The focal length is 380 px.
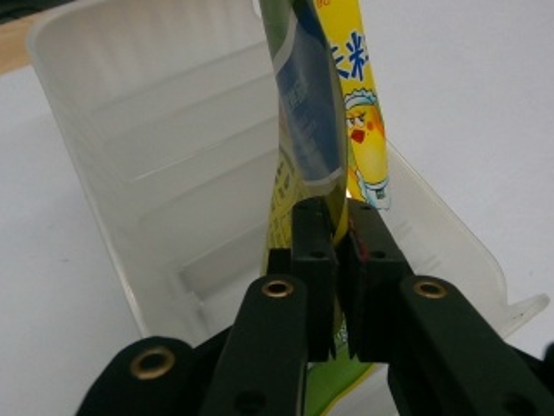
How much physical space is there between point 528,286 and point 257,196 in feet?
0.568

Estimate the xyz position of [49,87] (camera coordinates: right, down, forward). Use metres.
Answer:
(-0.110, -0.058, 0.186)

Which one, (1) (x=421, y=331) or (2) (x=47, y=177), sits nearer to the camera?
(1) (x=421, y=331)

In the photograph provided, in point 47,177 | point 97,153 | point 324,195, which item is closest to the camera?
point 324,195

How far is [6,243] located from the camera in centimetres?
23.7

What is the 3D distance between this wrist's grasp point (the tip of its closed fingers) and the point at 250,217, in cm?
12.8

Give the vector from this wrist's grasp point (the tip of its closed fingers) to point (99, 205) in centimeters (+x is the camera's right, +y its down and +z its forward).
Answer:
(-8.6, -0.9, 4.1)

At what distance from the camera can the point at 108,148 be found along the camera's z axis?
8.98 inches

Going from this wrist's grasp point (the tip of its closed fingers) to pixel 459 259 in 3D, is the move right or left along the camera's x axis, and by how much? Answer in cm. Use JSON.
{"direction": "right", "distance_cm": 9.7}

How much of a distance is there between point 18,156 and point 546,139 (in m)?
0.378

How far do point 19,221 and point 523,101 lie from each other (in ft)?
1.212

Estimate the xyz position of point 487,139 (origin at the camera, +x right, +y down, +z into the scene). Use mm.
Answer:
(154, -50, 267)

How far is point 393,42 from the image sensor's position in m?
0.317

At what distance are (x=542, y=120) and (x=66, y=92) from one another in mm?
323

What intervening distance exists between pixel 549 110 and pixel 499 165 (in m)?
0.075

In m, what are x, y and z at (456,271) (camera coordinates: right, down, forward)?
(0.108, 0.038, 0.221)

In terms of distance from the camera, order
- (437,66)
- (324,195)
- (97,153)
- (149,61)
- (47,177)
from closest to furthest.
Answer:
(324,195) → (97,153) → (149,61) → (47,177) → (437,66)

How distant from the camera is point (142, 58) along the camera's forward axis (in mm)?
233

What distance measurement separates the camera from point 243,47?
258 mm

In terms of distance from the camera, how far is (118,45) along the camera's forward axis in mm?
221

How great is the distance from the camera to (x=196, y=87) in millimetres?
252

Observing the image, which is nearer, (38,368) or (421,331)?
(421,331)

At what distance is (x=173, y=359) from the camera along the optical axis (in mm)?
60

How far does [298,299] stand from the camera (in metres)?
0.069

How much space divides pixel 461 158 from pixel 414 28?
140 mm

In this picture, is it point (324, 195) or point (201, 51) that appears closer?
point (324, 195)

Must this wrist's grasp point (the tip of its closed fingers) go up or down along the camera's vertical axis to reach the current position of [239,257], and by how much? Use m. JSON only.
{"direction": "down", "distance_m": 0.022}
